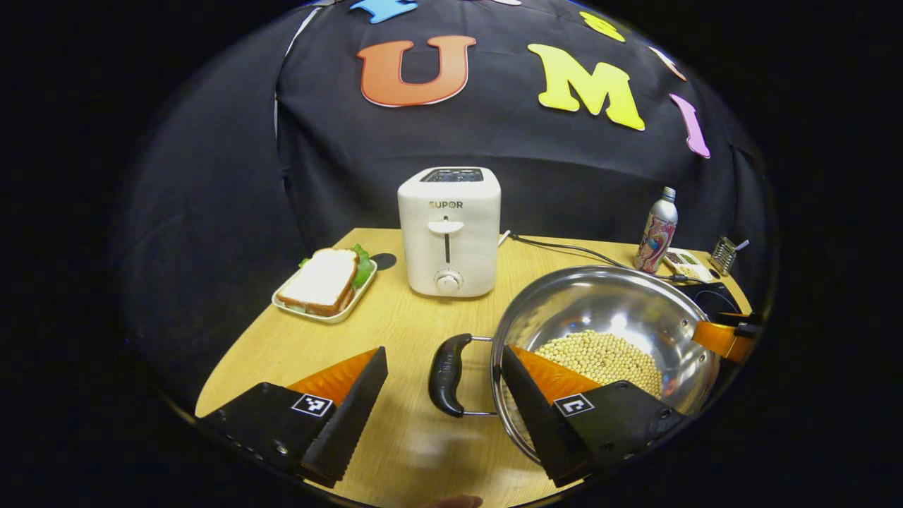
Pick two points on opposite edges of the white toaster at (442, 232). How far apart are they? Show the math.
Real size: about 10.2 cm
Endpoints: (402, 232), (499, 232)
Size in pixels = 499 - 402 = 97 px
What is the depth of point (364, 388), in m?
0.093
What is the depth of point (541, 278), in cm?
20.1
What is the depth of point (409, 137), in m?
0.438
